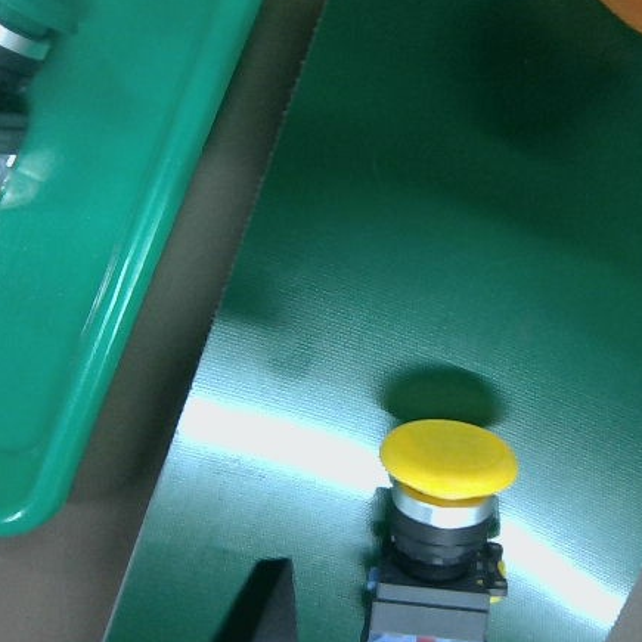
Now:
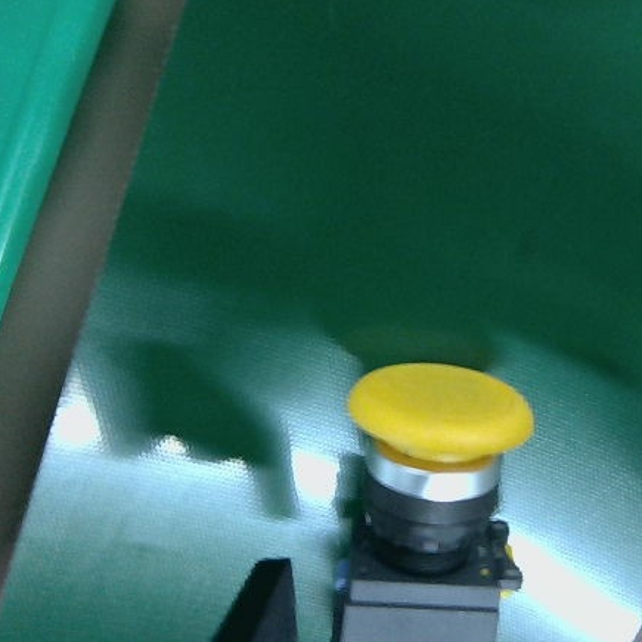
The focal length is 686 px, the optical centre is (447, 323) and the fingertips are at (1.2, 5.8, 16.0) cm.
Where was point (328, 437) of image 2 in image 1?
[366, 472]
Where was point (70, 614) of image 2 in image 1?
[171, 599]
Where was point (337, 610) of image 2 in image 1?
[368, 604]
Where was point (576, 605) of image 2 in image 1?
[569, 589]
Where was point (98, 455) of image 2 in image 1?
[197, 482]
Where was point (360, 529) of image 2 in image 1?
[388, 544]
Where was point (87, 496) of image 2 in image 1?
[188, 512]
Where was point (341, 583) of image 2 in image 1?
[372, 585]
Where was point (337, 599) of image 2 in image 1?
[368, 597]
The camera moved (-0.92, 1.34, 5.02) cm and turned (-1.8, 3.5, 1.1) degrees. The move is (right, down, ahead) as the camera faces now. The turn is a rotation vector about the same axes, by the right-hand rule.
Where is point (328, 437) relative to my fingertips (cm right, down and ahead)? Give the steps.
Match in image 1: (366, 472)
Lens distortion: small
Corrected for the turn = (366, 472) rotated by (1.8, -3.5, -1.1) degrees = (326, 453)
Shift in y = 453 - 437 = 16 px
Pixels from centre = 453 - 323 = 130 px
Depth = (focal length * move down - pixels from centre * move ahead) / shift = (686 * 1.34 - 130 * 5.02) / 16 = (919.24 - 652.6) / 16 = 266.64 / 16 = 16.7 cm
Right of the camera = (x - centre x) * depth / focal length = (328 - 447) * 16.7 / 686 = -2.9 cm
Down from the camera = (y - centre y) * depth / focal length = (437 - 323) * 16.7 / 686 = 2.8 cm
From the fingertips = (right, down, depth) - fingertips = (-2.9, 2.8, 16.7) - (1.2, 5.8, 16.0) = (-4.1, -3.0, 0.7) cm
Between the fingers? no
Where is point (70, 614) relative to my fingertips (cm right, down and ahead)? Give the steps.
Match in image 1: (171, 599)
Lens distortion: small
Corrected for the turn = (171, 599) rotated by (1.8, -3.5, -1.1) degrees = (130, 587)
Shift in x = 130 - 70 = 60 px
Pixels from centre = 130 - 447 = -317 px
Depth = (focal length * move right - pixels from centre * move ahead) / shift = (686 * (-0.92) - (-317) * 5.02) / 60 = (-631.12 - (-1591.34)) / 60 = 960.22 / 60 = 16.0 cm
Right of the camera = (x - centre x) * depth / focal length = (70 - 447) * 16.0 / 686 = -8.8 cm
Down from the camera = (y - centre y) * depth / focal length = (614 - 323) * 16.0 / 686 = 6.8 cm
From the fingertips = (right, down, depth) - fingertips = (-8.8, 6.8, 16.0) - (1.2, 5.8, 16.0) = (-10.0, 1.0, 0.0) cm
Between the fingers? no
